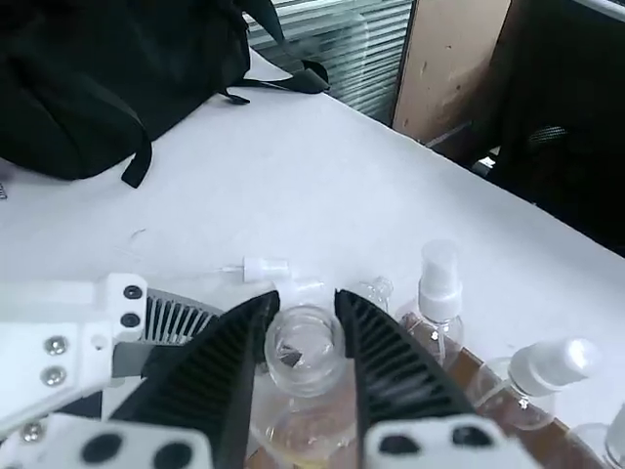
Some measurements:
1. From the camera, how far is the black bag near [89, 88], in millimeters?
approximately 436 mm
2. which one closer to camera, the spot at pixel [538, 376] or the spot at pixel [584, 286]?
the spot at pixel [538, 376]
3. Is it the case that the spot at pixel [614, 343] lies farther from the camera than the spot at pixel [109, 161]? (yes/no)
no
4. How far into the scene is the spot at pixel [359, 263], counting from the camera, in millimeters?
approximately 410 mm
